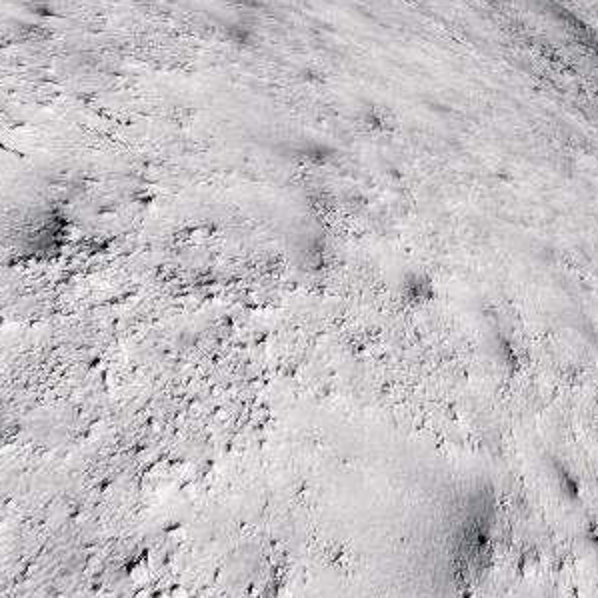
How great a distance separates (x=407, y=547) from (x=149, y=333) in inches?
74.1

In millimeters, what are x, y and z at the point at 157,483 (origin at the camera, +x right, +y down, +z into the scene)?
(-632, 818, 3237)

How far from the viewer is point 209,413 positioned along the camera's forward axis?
3671 mm

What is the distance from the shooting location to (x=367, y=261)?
5.79m

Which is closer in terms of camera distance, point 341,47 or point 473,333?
point 473,333

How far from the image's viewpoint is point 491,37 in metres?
34.9

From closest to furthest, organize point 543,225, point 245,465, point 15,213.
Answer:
point 245,465
point 15,213
point 543,225

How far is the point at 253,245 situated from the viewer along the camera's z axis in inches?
196

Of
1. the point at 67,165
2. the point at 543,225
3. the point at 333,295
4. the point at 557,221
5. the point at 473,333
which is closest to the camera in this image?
the point at 67,165

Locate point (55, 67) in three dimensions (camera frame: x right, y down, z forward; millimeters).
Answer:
(-1910, -1869, 5093)

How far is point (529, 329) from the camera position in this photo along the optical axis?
674cm

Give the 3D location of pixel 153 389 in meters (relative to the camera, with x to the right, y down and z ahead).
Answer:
(-0.74, 0.44, 3.58)

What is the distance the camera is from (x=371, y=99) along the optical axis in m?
9.41

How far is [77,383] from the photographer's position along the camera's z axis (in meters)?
3.36

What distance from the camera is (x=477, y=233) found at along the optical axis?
7.89 m

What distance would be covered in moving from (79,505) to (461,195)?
6840 mm

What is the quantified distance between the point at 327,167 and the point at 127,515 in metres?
4.48

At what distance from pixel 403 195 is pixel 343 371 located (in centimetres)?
346

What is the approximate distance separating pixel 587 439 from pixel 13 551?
4760mm

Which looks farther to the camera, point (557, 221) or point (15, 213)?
point (557, 221)

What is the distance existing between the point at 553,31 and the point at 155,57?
6613cm

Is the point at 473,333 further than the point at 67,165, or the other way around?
the point at 473,333

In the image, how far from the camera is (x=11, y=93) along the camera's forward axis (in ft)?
15.0
